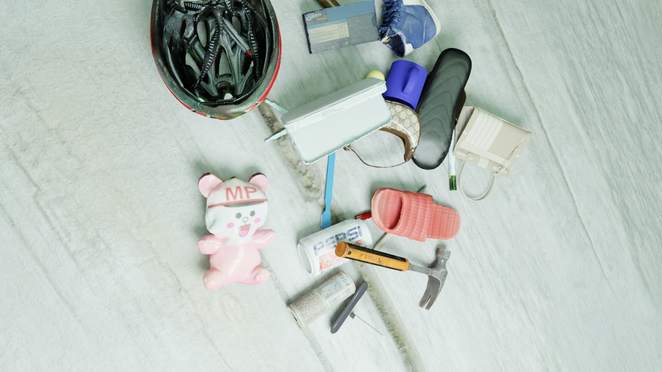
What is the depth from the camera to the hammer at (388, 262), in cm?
96.8
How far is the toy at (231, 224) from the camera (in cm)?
87.8
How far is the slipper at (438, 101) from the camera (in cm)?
104.6
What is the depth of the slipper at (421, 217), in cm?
101.8
